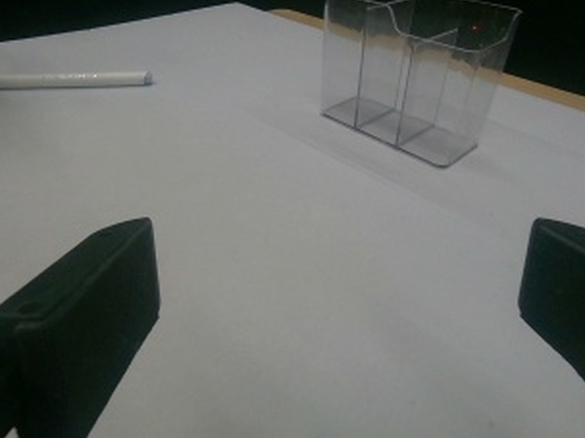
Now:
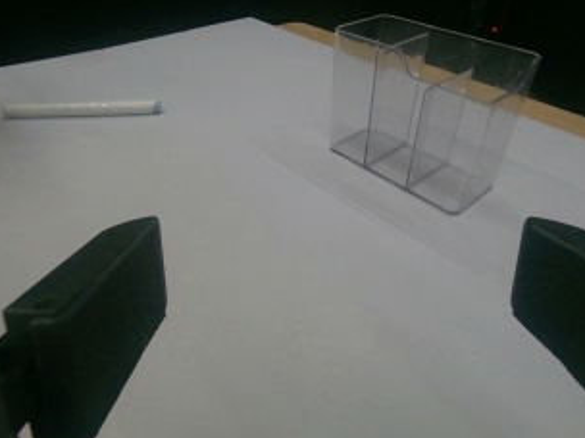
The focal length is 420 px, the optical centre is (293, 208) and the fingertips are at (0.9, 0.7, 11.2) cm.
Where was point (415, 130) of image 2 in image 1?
[402, 97]
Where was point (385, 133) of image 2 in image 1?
[374, 100]
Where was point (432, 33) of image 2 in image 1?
out of view
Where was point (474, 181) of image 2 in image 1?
[460, 140]
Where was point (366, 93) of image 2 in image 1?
[355, 66]
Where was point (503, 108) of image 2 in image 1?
[483, 75]
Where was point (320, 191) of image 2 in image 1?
[313, 151]
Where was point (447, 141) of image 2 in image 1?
[433, 106]
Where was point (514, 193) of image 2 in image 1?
[499, 150]
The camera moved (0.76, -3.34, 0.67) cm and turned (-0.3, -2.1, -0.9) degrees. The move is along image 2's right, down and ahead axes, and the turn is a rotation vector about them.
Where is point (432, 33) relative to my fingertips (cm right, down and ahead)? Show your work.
Match in image 1: out of view, so can't triangulate
Depth by eye ≈ 31.0 cm
Right of the camera ≈ 10.3 cm
Down from the camera ≈ -13.1 cm
Offset = (right, down, depth) − fingertips = (10.3, -13.1, 31.0) − (0.9, 0.7, 11.2) = (9.4, -13.8, 19.8) cm
If I closed now, would that point be between the fingertips? no
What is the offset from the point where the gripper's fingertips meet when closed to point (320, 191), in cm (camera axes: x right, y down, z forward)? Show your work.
Match in image 1: (313, 151)
Lens distortion: small
Without the rotation = (313, 151) rotated by (0.3, 2.1, 0.9) degrees = (329, 149)
Shift in y = 149 − 191 = -42 px
Pixels from centre = 149 − 208 = -59 px
Depth = (focal length × move down − pixels from centre × move ahead) ÷ shift = (420 × (-3.34) − (-59) × 0.67) ÷ (-42) = (-1402.8 − (-39.53)) ÷ (-42) = -1363.27 ÷ (-42) = 32.5 cm
Right of the camera = (x − centre x) × depth ÷ focal length = (320 − 293) × 32.5 ÷ 420 = 2.1 cm
Down from the camera = (y − centre y) × depth ÷ focal length = (191 − 208) × 32.5 ÷ 420 = -1.3 cm
Offset = (right, down, depth) − fingertips = (2.1, -1.3, 32.5) − (0.9, 0.7, 11.2) = (1.2, -2.0, 21.3) cm
If I closed now, would that point be between the fingertips? no
